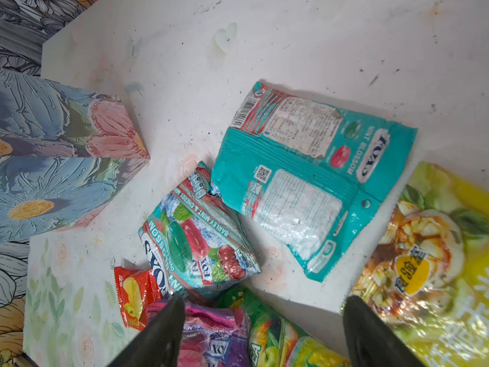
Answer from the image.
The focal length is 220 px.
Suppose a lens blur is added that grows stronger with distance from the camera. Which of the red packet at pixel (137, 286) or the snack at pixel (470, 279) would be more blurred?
the red packet
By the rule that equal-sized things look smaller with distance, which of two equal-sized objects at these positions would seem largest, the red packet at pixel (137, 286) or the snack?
the snack
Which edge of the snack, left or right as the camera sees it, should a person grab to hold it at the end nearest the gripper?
left
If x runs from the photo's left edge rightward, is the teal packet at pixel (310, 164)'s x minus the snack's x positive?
no
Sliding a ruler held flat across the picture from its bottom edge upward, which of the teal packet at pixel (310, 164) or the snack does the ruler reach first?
the snack
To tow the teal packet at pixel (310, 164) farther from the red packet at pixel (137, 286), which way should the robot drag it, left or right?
right
